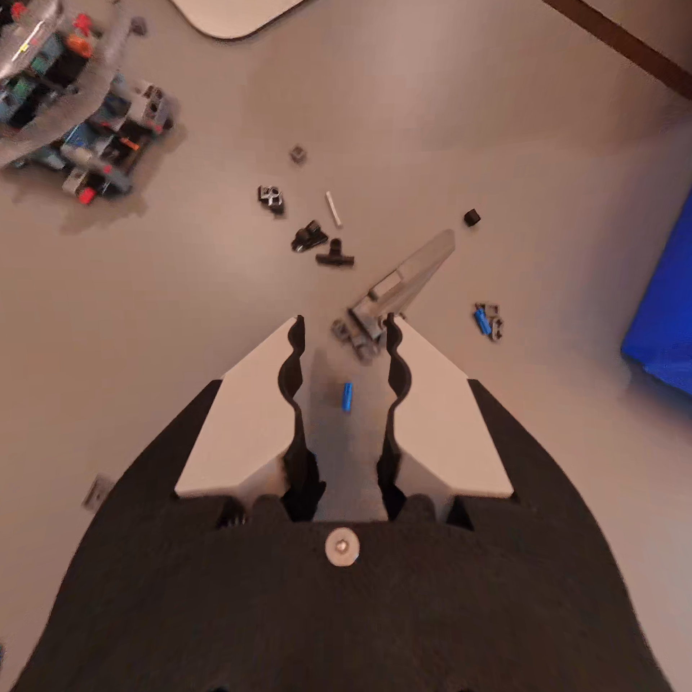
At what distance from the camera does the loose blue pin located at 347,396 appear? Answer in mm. Depth: 170 mm.
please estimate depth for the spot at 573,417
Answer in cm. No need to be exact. Roughly 18 cm.
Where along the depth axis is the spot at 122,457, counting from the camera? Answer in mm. It's about 166 mm away.
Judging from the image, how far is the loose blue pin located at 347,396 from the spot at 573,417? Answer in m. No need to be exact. Looks like 0.14 m.
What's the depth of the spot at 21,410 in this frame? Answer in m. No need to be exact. 0.17 m, roughly.
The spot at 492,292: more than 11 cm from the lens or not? Yep.
